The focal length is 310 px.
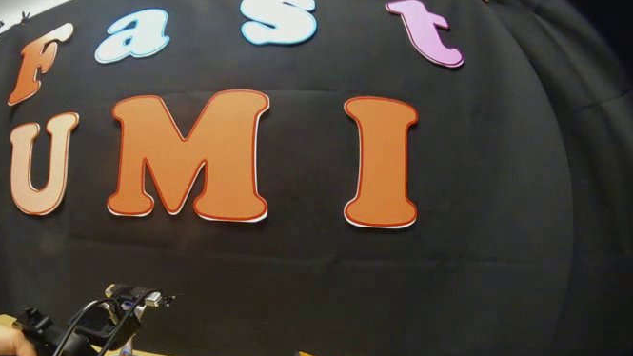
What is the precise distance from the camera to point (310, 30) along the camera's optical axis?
66.5 cm

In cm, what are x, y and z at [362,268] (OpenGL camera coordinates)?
(9.9, -19.6, -58.2)

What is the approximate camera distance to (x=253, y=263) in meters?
0.559

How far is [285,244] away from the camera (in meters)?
0.571

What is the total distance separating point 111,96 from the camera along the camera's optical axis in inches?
23.23

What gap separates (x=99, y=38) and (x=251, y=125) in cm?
57.0

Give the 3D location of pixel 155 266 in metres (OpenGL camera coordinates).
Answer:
(-0.324, -0.203, -0.536)

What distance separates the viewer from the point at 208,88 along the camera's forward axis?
60.9 cm

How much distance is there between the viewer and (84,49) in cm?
61.9

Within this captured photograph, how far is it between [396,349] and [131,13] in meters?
1.196

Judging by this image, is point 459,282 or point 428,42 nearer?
point 459,282

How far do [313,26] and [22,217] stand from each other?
3.087 ft

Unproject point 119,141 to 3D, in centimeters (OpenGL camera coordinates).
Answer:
(-42.1, 11.0, -57.0)

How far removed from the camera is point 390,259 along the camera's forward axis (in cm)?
59.3

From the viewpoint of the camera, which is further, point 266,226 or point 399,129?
point 399,129

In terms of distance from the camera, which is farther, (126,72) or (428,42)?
(428,42)

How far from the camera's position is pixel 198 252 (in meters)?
0.550

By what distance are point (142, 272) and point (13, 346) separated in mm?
432

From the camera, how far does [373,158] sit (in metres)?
0.615

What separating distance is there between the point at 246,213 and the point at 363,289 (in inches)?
11.53

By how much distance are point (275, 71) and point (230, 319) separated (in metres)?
0.600
